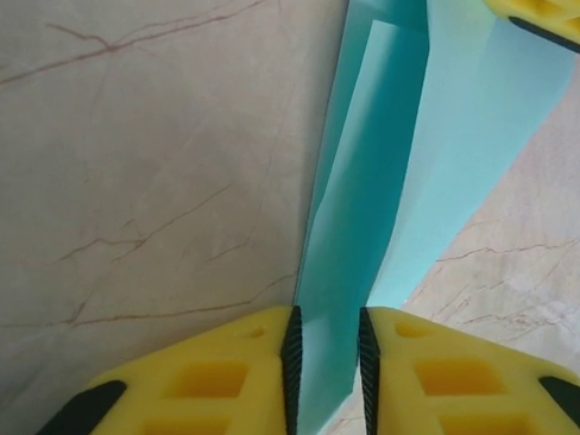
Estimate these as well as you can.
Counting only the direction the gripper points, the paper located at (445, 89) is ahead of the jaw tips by 3.7 centimeters.
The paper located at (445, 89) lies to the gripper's right.
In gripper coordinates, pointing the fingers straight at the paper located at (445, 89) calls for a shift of 2.7 centimeters to the right and 3.8 centimeters up.
